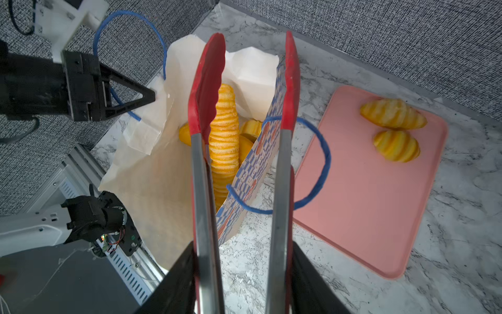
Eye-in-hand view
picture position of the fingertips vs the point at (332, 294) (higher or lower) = higher
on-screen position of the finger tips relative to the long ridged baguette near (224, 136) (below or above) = below
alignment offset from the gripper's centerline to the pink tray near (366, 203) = 29 cm to the right; 20 cm down
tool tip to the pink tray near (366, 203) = 43 cm
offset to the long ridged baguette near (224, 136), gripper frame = 3 cm to the left; 3 cm down; 23 cm forward
